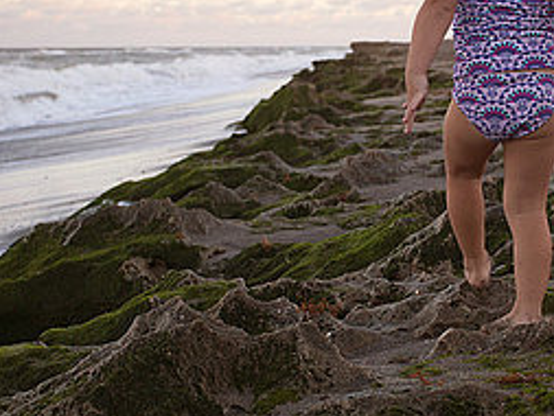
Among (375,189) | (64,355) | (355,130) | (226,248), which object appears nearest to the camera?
(64,355)

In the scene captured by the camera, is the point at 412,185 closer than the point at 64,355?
No

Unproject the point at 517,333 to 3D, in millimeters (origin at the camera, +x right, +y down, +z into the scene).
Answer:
(892, 467, 3774)

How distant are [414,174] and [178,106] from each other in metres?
21.1

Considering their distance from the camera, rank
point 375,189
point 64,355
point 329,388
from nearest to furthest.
point 329,388
point 64,355
point 375,189

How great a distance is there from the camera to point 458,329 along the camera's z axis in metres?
3.92

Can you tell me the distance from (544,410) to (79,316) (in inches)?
166

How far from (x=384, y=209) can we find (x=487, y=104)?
335cm

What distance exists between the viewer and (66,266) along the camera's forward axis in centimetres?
697

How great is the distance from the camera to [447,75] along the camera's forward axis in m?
20.6

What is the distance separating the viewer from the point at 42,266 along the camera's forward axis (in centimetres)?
729

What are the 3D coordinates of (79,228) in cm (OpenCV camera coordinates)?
(-142, 15, 770)

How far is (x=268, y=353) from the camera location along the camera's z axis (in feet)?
11.5

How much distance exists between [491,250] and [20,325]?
10.1ft

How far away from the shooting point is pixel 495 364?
357 centimetres

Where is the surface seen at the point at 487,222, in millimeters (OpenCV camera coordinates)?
(1153, 78, 5601)

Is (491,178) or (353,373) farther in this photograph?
(491,178)

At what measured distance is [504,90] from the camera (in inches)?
161

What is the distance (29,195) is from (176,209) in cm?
537

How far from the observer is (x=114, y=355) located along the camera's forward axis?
350 centimetres

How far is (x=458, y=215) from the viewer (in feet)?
14.6

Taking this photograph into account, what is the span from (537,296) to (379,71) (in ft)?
69.1
